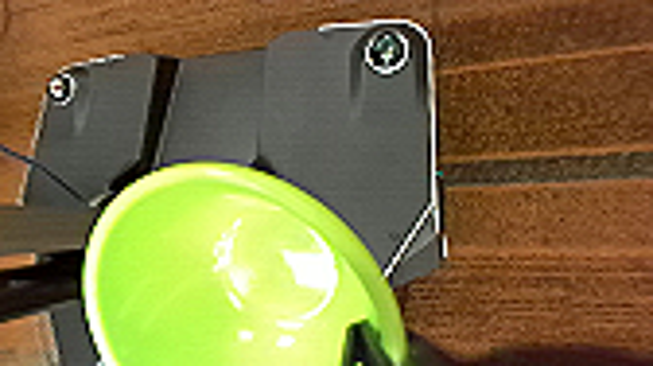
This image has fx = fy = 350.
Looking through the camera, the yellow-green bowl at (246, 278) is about 15.9 cm away.
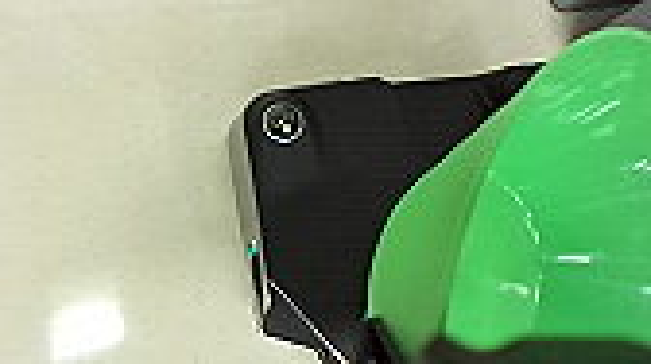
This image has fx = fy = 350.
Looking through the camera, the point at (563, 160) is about 17.0 cm away.
